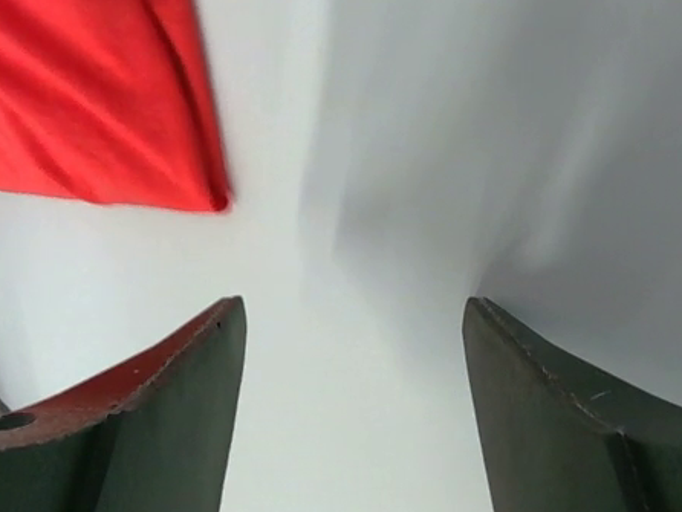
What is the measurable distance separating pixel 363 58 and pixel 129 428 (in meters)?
0.111

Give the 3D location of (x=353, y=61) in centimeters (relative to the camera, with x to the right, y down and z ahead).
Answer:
(0.3, -5.0, 15.5)

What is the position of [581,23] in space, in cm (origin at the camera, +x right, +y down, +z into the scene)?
(4.8, -4.6, 11.8)

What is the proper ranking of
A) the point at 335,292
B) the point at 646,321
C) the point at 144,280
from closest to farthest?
the point at 646,321 → the point at 335,292 → the point at 144,280

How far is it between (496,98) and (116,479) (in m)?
0.107

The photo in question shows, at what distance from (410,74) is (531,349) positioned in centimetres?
7.6

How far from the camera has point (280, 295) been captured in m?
0.201

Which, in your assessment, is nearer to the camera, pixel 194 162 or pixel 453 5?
pixel 453 5

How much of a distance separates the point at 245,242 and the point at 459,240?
0.266 feet

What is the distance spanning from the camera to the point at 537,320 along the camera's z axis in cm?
14.1

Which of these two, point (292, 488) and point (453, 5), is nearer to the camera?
point (453, 5)

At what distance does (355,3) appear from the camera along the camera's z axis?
0.149 m

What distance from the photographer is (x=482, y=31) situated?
131 millimetres

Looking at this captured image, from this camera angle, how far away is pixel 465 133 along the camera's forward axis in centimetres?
14.1

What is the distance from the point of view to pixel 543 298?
14.0 centimetres

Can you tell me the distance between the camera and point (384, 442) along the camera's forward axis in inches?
7.44

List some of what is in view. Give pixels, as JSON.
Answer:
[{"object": "red cloth", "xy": [26, 46]}]

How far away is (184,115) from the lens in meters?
0.192
